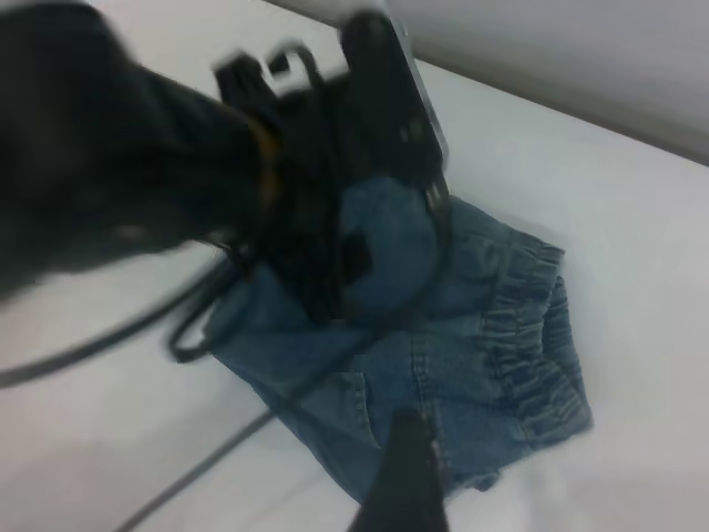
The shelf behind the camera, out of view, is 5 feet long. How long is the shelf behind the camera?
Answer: The shelf behind the camera is 5 feet long.
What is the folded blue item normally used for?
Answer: It is normally worn as clothing.
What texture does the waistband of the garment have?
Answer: Gathered and ruched
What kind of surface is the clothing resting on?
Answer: It is resting on a plain, flat white surface.
Has the waistband at (532, 345) got more than 12 inches of space between it and the camera?
Answer: yep
